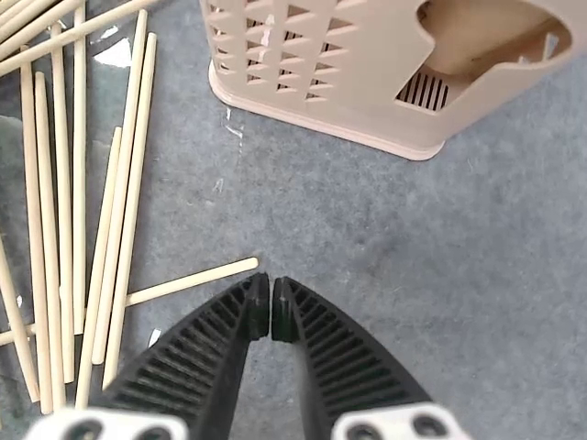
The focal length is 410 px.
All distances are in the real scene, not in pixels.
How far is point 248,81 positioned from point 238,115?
31mm

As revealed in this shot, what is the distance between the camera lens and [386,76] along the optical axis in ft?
0.570

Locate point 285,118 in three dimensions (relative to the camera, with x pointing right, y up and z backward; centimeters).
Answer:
(-1.0, 5.9, -24.0)

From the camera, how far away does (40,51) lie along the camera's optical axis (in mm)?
223

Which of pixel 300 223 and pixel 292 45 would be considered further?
pixel 300 223

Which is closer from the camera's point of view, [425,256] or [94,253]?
[94,253]

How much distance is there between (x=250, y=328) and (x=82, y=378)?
0.452ft

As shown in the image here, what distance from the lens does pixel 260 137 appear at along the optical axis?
0.791 feet

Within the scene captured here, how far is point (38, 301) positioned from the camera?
210mm

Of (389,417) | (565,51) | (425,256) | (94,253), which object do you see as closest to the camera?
(389,417)

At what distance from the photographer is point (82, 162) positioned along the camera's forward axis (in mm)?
221

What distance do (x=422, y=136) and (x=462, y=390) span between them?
145mm

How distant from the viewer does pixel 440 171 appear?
0.825 feet

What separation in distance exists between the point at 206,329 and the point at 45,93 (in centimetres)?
19.5

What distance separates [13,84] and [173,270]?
0.448 feet

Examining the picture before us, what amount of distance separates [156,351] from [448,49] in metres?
0.151

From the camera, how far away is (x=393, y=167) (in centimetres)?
24.8

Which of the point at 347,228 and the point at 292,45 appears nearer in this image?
the point at 292,45

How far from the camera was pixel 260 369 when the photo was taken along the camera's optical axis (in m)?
0.223

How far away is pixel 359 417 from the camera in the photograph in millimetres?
76

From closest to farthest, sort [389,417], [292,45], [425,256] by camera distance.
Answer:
[389,417] < [292,45] < [425,256]

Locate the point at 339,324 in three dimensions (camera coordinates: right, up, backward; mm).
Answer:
(10, -27, -109)

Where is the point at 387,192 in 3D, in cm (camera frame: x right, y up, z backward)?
(5.0, 1.7, -24.6)
